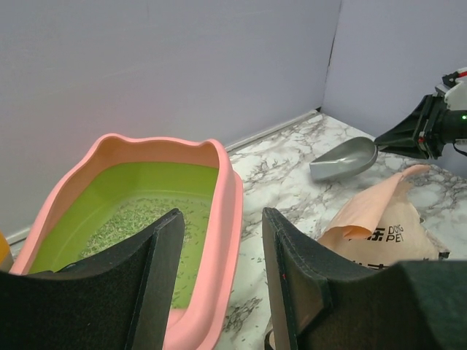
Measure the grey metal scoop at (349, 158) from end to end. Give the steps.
True size ~ 14.1 cm
Opposite edges: (312, 177), (375, 145)
Size in pixels = sqrt((375 - 312)**2 + (177 - 145)**2) = 71 px
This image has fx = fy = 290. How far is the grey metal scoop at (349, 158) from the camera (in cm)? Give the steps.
Distance from the camera = focal length * true size / size in pixels = 290 * 14.1 / 71 = 57.6 cm
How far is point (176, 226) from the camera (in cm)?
12.9
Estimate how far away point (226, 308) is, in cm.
32.8
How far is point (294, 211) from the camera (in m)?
0.561
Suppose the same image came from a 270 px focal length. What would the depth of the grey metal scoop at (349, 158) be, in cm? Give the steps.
Distance from the camera = focal length * true size / size in pixels = 270 * 14.1 / 71 = 53.6 cm
